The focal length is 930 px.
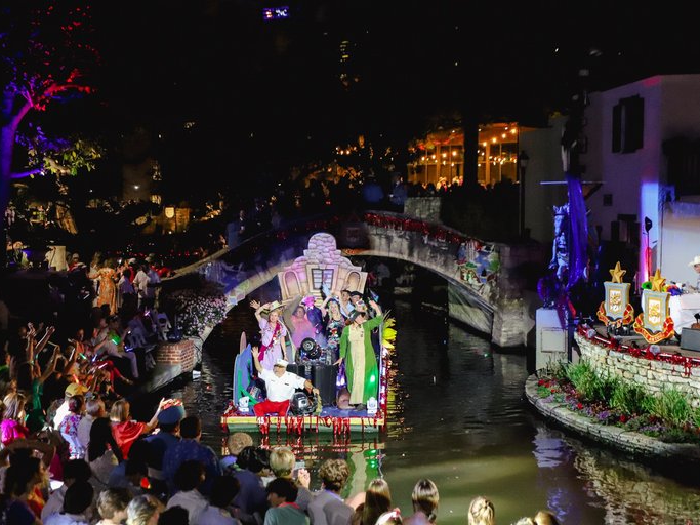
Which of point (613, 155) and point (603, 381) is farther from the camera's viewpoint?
point (613, 155)

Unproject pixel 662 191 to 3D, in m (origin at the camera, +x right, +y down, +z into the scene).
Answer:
(8.43, -1.92, 25.02)

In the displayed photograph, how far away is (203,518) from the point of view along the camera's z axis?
804 centimetres

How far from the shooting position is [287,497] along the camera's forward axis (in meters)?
8.36

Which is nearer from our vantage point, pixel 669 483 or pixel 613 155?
pixel 669 483

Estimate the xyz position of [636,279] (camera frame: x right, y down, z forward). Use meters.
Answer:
(8.17, 0.48, 26.40)

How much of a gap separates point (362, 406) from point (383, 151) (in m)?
21.6

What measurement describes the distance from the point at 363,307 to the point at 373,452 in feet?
9.45

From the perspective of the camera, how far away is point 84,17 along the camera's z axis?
25.4m

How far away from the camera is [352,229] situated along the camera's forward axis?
1112 inches

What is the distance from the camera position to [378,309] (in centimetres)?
1823

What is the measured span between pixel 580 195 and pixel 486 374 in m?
5.39

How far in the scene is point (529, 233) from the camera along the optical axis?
111ft

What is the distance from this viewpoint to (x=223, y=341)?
30.2 meters

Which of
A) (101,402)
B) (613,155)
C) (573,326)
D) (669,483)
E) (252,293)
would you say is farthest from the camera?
(252,293)

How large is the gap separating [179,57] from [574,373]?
20568 mm

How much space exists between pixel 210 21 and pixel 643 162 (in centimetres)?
1806

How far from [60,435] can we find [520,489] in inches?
303

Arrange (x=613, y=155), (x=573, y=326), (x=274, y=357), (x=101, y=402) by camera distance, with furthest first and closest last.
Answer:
(x=613, y=155) → (x=573, y=326) → (x=274, y=357) → (x=101, y=402)

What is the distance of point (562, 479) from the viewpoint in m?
15.8

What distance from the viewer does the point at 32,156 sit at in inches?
1149

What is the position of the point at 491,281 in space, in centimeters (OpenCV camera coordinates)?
(440, 59, 2890)
